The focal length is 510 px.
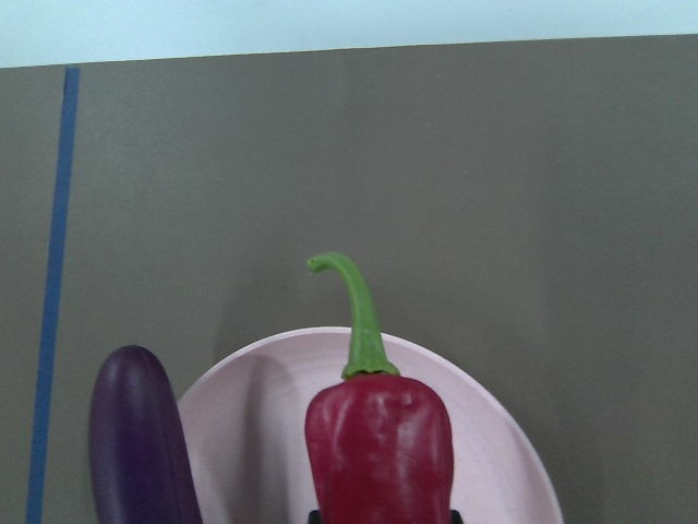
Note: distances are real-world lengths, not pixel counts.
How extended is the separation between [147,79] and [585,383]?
29.5 centimetres

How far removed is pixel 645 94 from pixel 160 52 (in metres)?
0.272

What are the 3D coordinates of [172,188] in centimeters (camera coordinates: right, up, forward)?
(-10.2, 4.4, 29.3)

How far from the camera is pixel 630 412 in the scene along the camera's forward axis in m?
0.238

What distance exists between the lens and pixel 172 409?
22.2 centimetres

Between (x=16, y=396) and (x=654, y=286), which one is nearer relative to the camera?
(x=654, y=286)

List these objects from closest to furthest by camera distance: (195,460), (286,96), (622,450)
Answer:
(622,450) < (195,460) < (286,96)

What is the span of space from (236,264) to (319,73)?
0.383 ft

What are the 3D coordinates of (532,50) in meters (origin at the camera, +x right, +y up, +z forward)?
(0.096, 0.112, 0.265)

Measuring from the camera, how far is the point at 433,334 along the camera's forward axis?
25.8 centimetres

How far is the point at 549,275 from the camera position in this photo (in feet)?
0.824

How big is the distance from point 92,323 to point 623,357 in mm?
284

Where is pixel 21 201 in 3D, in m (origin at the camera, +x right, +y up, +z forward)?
(-0.201, 0.038, 0.310)

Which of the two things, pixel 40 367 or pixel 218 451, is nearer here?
pixel 218 451

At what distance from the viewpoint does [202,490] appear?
0.847ft

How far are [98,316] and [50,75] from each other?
156 mm

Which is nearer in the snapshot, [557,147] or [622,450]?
[622,450]

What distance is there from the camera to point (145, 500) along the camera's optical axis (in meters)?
0.206

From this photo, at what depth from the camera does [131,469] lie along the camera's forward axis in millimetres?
207

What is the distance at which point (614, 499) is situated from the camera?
23.6cm

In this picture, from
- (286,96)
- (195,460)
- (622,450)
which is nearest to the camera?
(622,450)

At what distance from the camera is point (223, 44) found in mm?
301

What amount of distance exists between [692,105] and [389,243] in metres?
0.164
